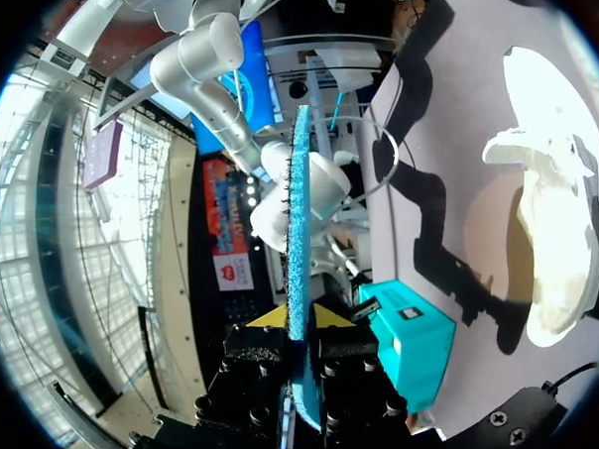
The insole at (297, 231) is how far from the camera? Answer in a sentence.
From the viewpoint of this photo, the insole at (297, 231) is 0.09 m away.
Estimate the distance from the camera to pixel (261, 46). Answer in a sentence.
The camera is separated from pixel (261, 46) by 1.11 m.
Can you tell if pixel (198, 302) is closer to the camera than pixel (400, 261)? Reply YES or NO.
NO
Which is at less depth: pixel (321, 61) or pixel (203, 261)? Answer in a sentence.
Of pixel (321, 61) and pixel (203, 261), the camera is closer to pixel (321, 61).
